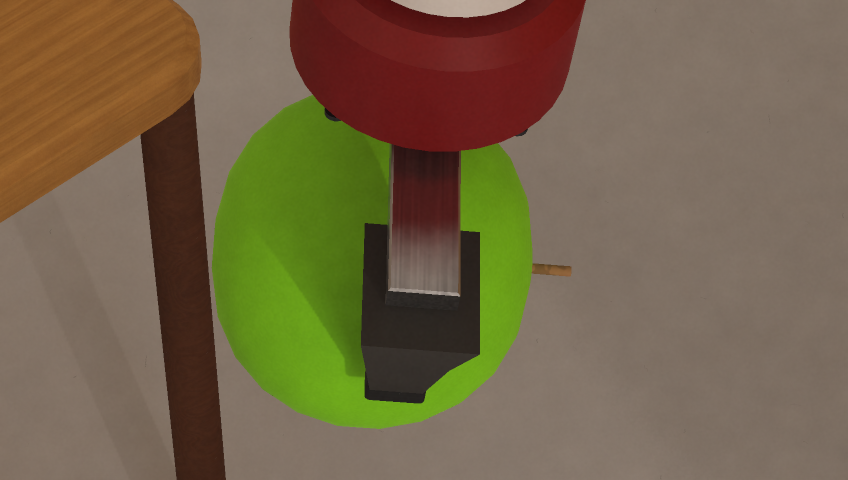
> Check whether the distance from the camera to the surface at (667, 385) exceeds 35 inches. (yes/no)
Yes
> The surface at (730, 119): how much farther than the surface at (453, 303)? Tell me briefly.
Something like 52.7 inches.
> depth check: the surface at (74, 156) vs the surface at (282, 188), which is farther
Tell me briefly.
The surface at (74, 156) is farther.
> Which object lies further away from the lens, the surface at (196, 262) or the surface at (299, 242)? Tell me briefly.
Probably the surface at (196, 262).
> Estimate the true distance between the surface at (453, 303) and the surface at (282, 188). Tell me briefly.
The distance is about 3.0 inches.
